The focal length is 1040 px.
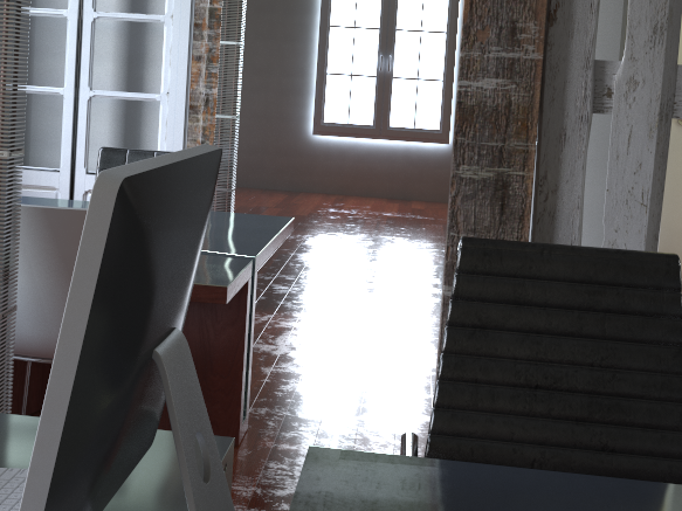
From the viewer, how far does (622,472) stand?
198 cm

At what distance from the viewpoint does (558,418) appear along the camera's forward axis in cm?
200

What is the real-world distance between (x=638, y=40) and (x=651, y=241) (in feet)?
1.46

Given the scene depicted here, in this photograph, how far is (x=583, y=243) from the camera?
2.61m

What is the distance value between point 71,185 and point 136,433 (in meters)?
4.71

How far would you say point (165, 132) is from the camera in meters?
5.59

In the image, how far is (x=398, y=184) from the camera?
476 inches

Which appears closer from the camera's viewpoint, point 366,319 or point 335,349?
point 335,349

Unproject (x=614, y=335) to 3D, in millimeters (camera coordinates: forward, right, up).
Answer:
(2019, 518, -148)

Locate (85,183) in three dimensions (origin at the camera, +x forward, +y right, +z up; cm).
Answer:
(567, -141, 40)

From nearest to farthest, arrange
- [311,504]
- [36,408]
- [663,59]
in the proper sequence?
[311,504]
[663,59]
[36,408]

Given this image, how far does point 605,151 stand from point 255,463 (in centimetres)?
170

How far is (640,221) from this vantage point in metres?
2.33

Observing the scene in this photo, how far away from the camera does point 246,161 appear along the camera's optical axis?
12.2m

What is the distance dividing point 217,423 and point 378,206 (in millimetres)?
7636

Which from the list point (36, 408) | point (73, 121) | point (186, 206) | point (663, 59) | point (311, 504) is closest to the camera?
point (186, 206)

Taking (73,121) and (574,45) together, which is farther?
(73,121)

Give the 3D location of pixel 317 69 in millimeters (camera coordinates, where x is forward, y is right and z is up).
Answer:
(11851, -269, 2150)

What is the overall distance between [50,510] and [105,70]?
5244 millimetres

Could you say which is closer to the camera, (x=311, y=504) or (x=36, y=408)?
(x=311, y=504)

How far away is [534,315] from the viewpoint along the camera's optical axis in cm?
203

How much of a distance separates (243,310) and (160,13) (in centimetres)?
278

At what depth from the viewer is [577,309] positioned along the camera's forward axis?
2.02m
